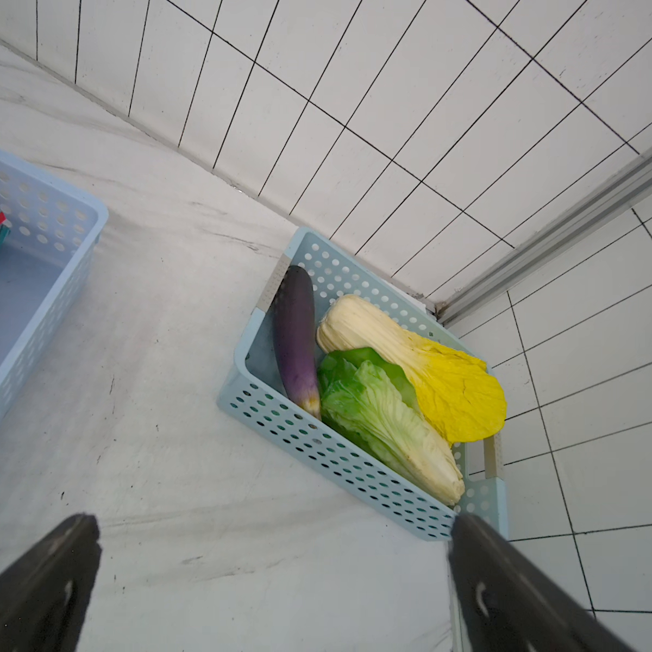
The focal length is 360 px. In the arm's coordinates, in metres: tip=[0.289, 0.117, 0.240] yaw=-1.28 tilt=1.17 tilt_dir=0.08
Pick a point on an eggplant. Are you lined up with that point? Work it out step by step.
Eggplant: at (294, 300)
Going straight down, the gripper lands at: (131, 591)
Error right in the image ≈ 0.103 m
Error up in the image ≈ 0.248 m
Image right, in the arm's axes = (cos(yaw), sin(yaw)) = (cos(-1.28), sin(-1.28)) = (0.287, -0.958)
Image up, in the arm's axes = (-sin(yaw), cos(yaw)) = (0.958, 0.287)
Move = error right * image right + error up * image up = 0.103 * (0.287, -0.958) + 0.248 * (0.958, 0.287) = (0.267, -0.027) m
Goal = tip + move = (0.289, 0.117) + (0.267, -0.027) = (0.556, 0.090) m
Distance to move = sqrt(0.267^2 + (-0.027)^2) = 0.268 m
Lined up (within 0.02 m)? 0.268 >= 0.02, so no
